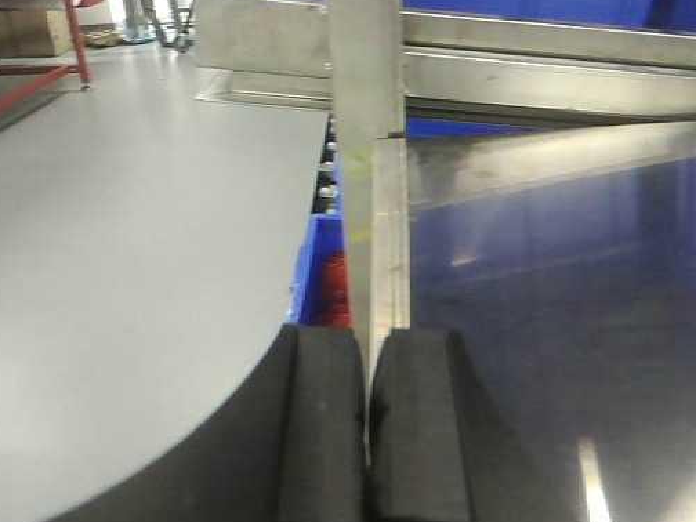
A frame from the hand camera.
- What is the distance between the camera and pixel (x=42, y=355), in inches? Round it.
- About 58 in.
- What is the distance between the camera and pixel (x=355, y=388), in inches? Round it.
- About 4 in.
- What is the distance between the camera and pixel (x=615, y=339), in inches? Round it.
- About 14 in.
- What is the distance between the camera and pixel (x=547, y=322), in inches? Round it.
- About 14 in.
